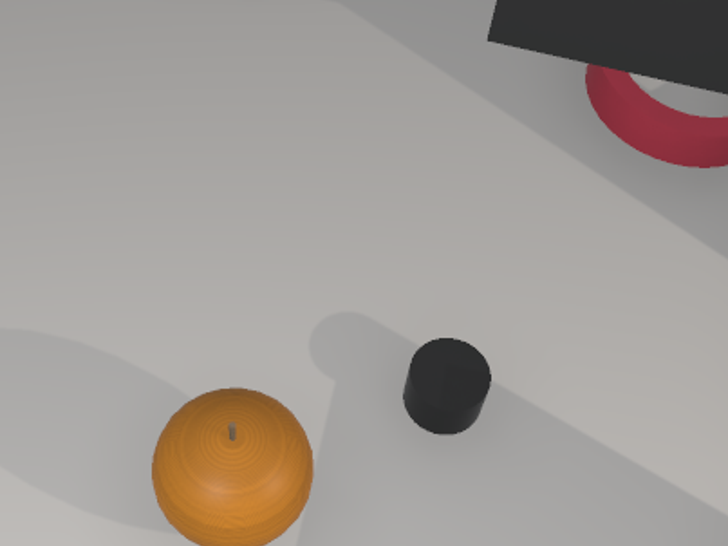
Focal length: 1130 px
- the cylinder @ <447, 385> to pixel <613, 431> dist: 3.0 inches.
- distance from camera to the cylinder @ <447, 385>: 18.0 inches.
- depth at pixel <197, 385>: 18.6 inches.
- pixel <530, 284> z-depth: 20.3 inches.
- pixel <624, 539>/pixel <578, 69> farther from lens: Pixel <578, 69>.
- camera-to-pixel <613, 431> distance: 18.9 inches.
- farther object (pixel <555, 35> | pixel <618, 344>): Pixel <618, 344>.
